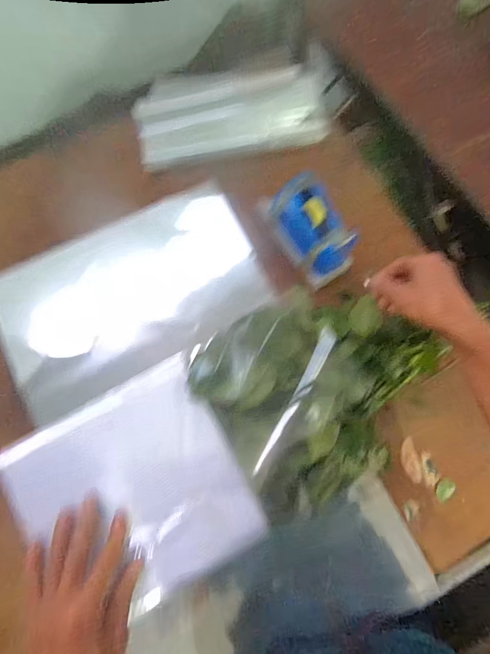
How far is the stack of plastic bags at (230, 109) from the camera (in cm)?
66.2
